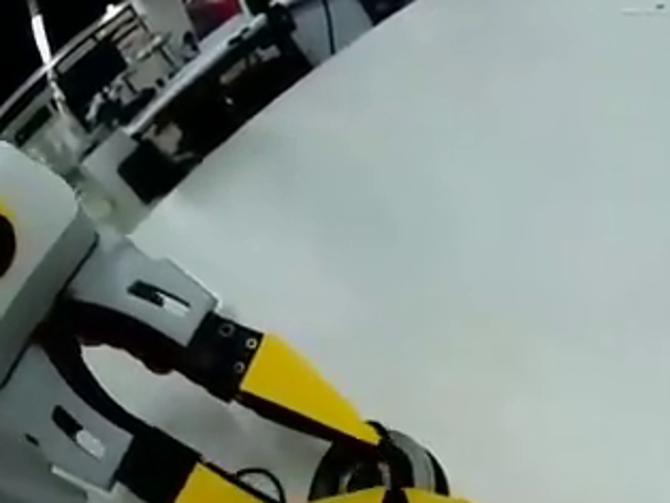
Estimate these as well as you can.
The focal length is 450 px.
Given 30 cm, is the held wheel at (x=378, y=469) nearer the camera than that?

Yep

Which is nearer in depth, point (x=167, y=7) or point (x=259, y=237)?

Point (x=259, y=237)

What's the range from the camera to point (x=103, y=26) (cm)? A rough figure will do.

349 cm

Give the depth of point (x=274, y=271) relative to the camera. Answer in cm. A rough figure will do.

29 cm

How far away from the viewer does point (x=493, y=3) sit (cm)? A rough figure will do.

47 cm

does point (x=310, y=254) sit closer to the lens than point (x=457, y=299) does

Nope

